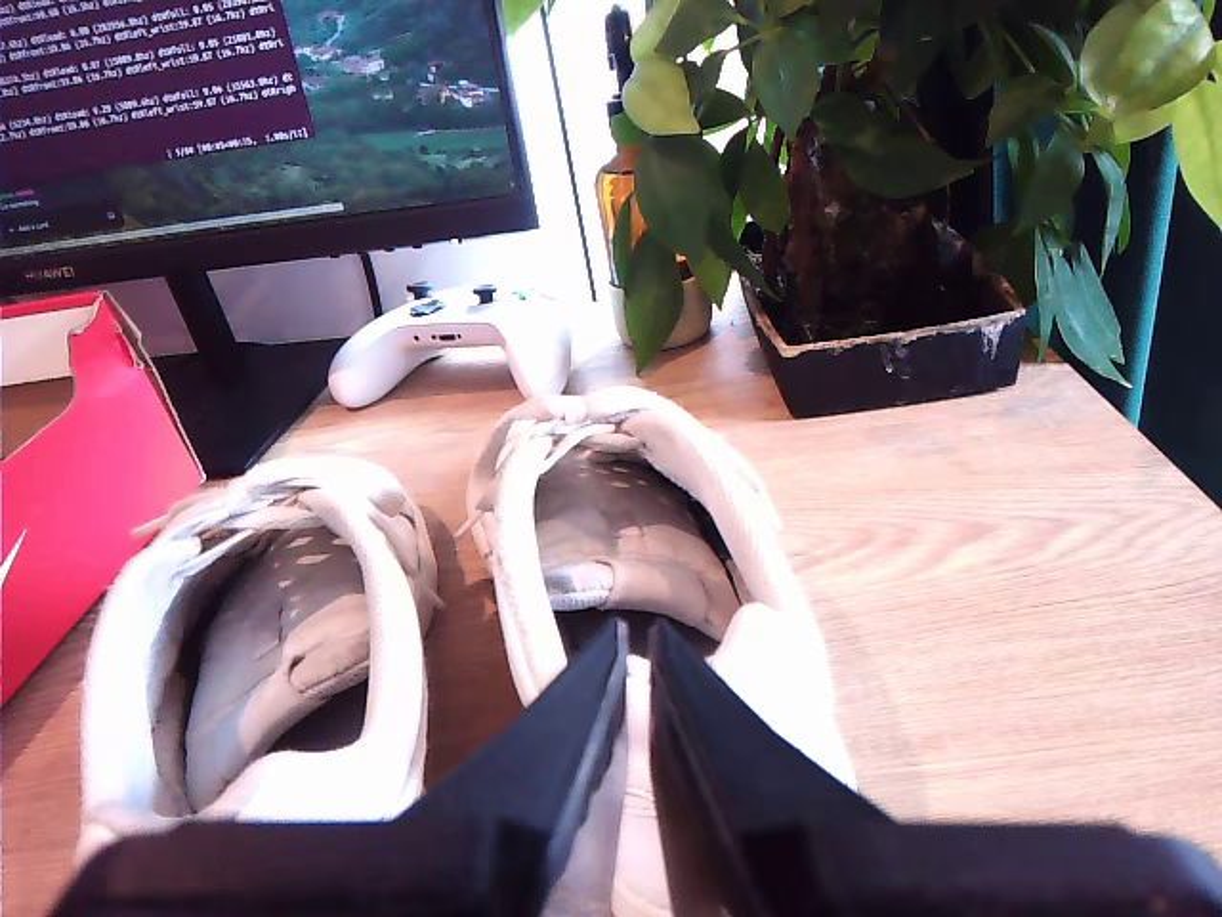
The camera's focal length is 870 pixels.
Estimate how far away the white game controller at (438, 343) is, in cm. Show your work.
Physical size ~ 14.9 cm
Edges: (340, 350), (570, 335)
Size in the image = sqrt((570 - 340)**2 + (350 - 335)**2) = 230 px
Distance from the camera = focal length * physical size / size in the image = 870 * 14.9 / 230 = 56.4 cm
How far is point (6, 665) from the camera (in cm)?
33.9
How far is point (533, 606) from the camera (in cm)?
23.4
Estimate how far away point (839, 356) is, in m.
0.428
